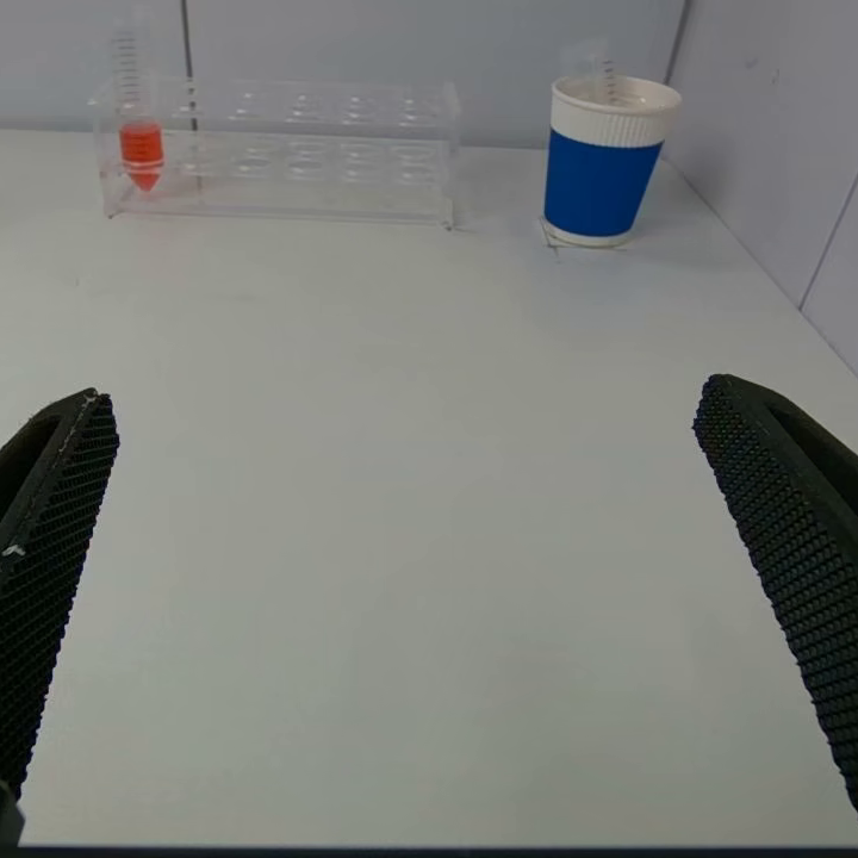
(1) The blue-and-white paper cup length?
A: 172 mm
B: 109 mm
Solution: B
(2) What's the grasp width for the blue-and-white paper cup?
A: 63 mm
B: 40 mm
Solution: A
